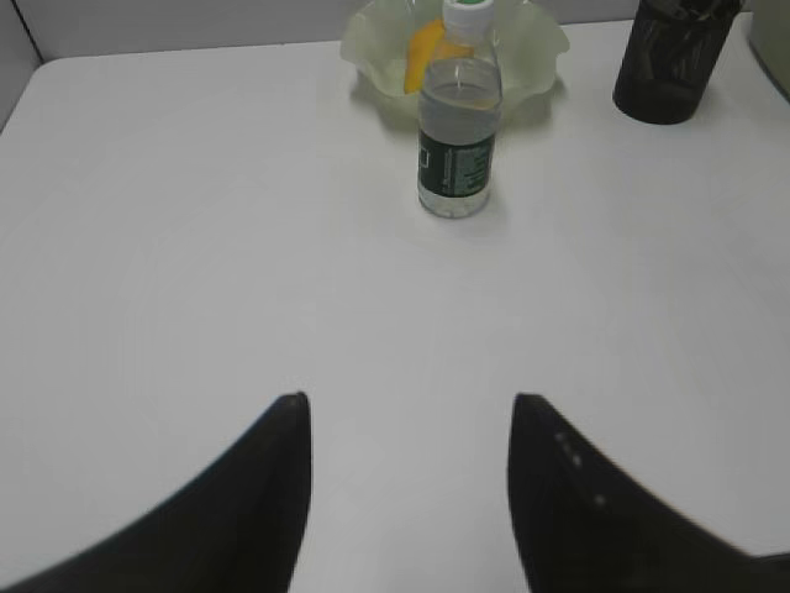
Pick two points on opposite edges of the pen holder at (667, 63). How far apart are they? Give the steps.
Physical size ≈ 7.4 cm
Edges: (628, 42), (712, 67)
Apparent size = √((712 − 628)² + (67 − 42)²) = 88 px
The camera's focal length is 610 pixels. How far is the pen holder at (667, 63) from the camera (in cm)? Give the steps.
Depth = focal length × physical size / apparent size = 610 × 7.4 / 88 = 51.3 cm
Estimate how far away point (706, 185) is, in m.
0.513
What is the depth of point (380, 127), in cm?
57.2
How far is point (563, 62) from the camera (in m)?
0.643
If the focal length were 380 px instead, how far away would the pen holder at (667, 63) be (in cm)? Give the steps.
Depth = focal length × physical size / apparent size = 380 × 7.4 / 88 = 32.0 cm
